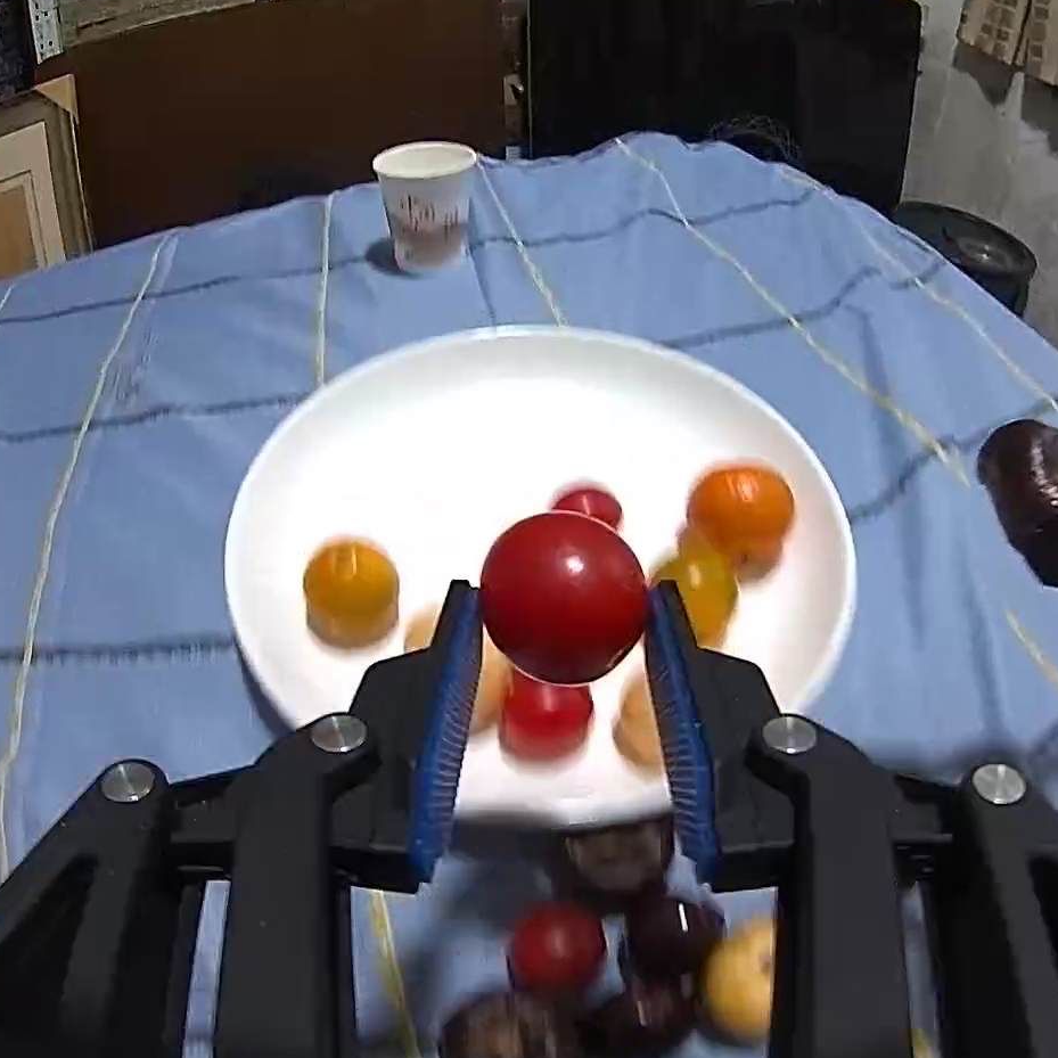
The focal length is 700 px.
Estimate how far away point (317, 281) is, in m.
0.490
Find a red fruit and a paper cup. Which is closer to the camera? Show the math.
Red fruit: at (559, 582), depth ≈ 11.0 cm
Paper cup: at (420, 175), depth ≈ 43.9 cm
Depths: 11.0 < 43.9
Closer: red fruit
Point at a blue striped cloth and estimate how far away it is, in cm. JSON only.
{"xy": [22, 535], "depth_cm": 28.8}
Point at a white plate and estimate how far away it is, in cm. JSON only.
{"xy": [452, 437], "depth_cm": 34.5}
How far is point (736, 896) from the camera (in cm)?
19.3
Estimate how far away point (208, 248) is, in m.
0.526
